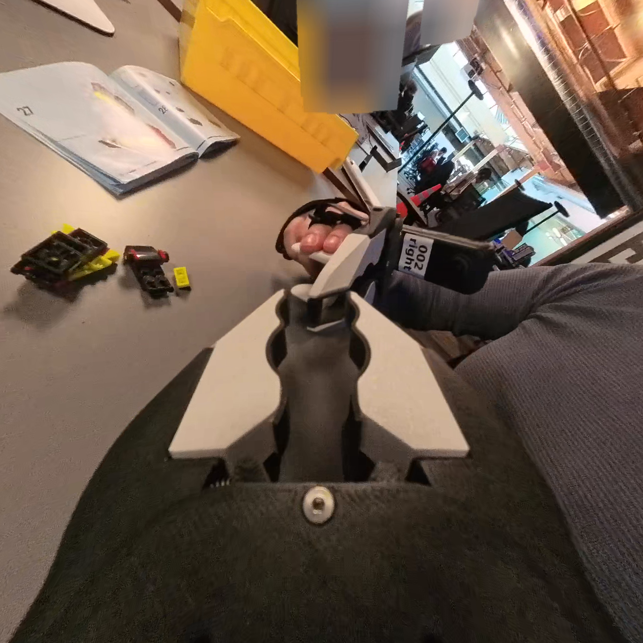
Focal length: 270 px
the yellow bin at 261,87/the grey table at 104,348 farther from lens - the yellow bin
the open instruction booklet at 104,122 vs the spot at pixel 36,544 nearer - the spot at pixel 36,544
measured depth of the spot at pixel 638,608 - 145 millimetres
